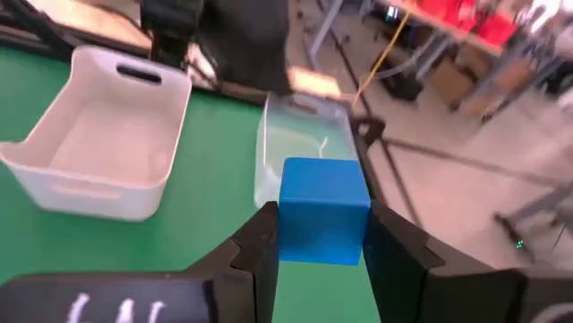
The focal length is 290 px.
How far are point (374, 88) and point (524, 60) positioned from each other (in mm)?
1470

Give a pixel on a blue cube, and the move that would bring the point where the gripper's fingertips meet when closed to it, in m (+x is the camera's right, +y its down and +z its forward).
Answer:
(323,211), offset (0.001, -0.004, -0.019)

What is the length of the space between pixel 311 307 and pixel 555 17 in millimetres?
3415

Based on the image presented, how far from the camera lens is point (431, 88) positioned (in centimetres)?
326.2

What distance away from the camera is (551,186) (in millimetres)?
2875

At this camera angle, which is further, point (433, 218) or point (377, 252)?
point (433, 218)

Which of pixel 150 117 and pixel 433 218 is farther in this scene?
pixel 433 218

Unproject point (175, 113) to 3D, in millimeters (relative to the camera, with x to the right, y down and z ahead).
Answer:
(-163, -72, 417)

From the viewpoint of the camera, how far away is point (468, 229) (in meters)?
1.940

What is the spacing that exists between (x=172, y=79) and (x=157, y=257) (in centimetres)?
22.6

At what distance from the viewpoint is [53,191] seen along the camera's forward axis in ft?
0.860

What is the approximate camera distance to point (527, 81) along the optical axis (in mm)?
2916

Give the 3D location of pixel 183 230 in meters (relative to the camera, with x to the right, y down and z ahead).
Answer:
(-0.121, 0.077, 0.335)

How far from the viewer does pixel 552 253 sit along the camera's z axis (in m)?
2.089

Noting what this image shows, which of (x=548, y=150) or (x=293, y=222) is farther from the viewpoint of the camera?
(x=548, y=150)

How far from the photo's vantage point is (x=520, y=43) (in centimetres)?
255.0

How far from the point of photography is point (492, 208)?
7.259 ft

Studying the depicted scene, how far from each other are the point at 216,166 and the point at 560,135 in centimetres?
528.5
